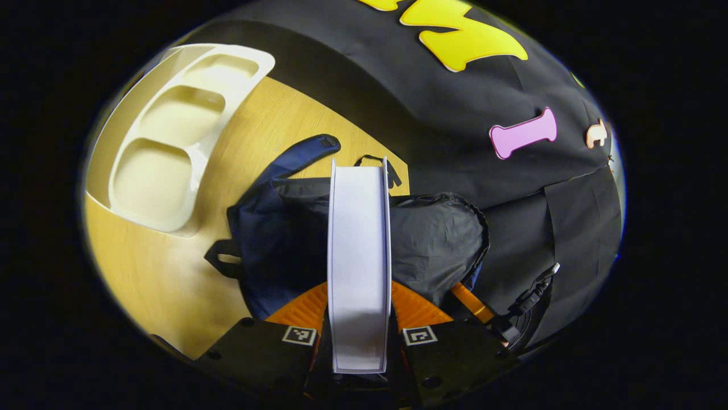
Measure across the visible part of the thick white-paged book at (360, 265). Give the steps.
Physical size ~ 3.9 cm
Edge pixels: (327, 265), (391, 265)
Apparent size = 391 - 327 = 64 px
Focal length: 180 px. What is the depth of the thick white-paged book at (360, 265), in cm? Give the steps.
Depth = focal length * physical size / apparent size = 180 * 3.9 / 64 = 11.0 cm
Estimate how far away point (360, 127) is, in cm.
49.3
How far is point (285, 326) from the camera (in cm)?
6.3
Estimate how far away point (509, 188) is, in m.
0.52
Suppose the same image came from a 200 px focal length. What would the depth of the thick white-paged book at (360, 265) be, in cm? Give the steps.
Depth = focal length * physical size / apparent size = 200 * 3.9 / 64 = 12.2 cm
